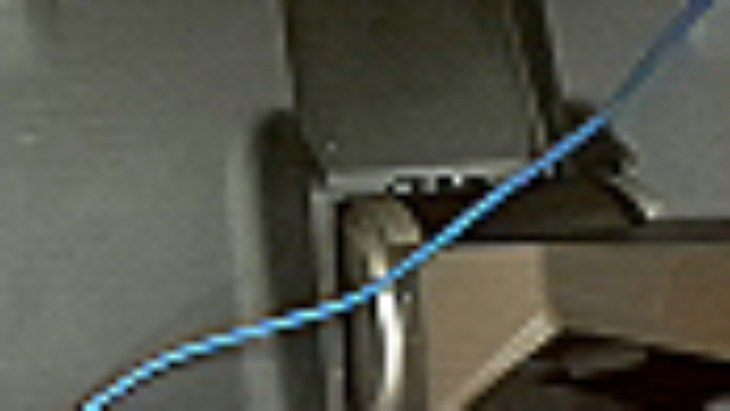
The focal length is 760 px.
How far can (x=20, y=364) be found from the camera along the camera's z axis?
1.318ft

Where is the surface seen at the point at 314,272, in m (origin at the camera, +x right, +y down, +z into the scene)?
(-0.027, 0.037, 0.431)

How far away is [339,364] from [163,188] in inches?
5.35

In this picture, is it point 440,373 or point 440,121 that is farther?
point 440,121

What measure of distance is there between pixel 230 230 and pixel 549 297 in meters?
0.209

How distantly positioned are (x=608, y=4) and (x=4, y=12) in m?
0.392

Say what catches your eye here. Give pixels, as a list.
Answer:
- thin blue cable [549, 163]

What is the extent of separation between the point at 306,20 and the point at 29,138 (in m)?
0.181

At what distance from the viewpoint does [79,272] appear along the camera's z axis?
1.358 feet

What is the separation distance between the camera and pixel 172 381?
41.9 centimetres

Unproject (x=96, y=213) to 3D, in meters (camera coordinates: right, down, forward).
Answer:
(-0.143, 0.004, 0.419)

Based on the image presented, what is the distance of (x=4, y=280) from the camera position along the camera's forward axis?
404mm

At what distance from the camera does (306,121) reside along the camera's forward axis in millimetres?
483

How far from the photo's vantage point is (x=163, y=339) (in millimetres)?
419

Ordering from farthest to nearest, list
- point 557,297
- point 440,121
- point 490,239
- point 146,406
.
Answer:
point 440,121
point 146,406
point 490,239
point 557,297

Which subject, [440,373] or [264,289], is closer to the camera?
[440,373]

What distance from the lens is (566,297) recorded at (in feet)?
0.883

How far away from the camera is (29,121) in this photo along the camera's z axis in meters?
0.415
